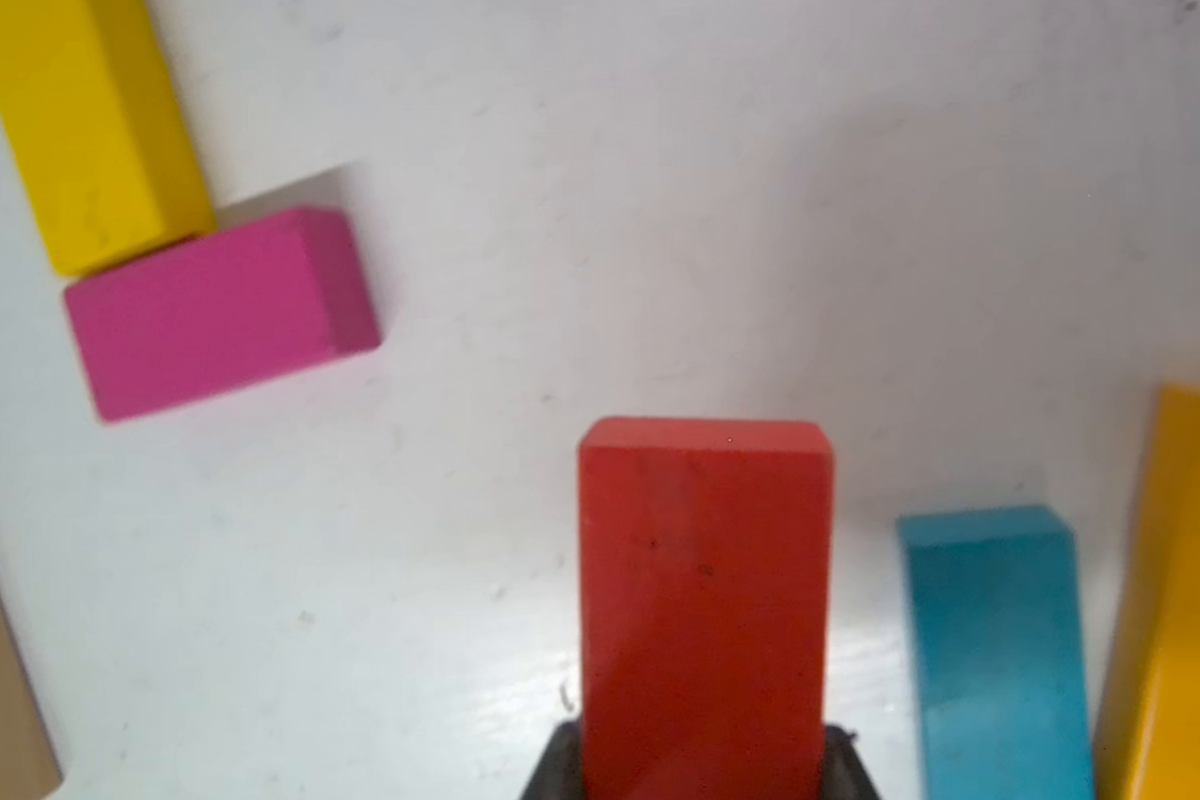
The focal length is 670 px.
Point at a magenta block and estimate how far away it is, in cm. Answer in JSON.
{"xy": [246, 304], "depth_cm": 13.5}
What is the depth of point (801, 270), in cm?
13.1
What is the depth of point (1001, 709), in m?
0.122
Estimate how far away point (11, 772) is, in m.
0.164
